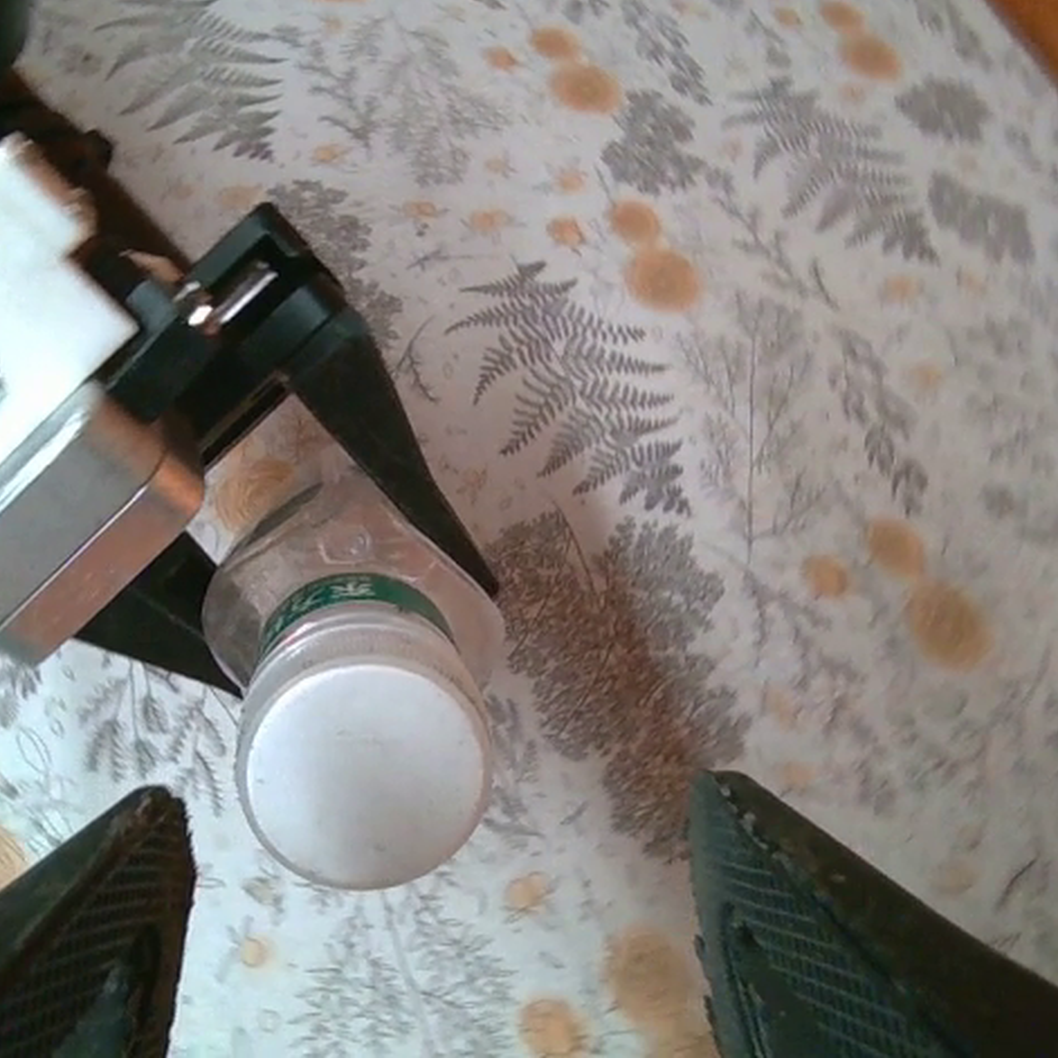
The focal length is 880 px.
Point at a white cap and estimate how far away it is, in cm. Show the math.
Position in the image: (362, 764)
Opposite edges: (365, 612), (365, 888)
Size in pixels = 888 - 612 = 276 px
Actual size ≈ 4.2 cm
Depth = focal length · actual size / size in pixels = 880 · 4.2 / 276 = 13.4 cm
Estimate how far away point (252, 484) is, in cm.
38.3
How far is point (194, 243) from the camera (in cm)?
44.1
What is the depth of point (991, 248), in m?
0.488
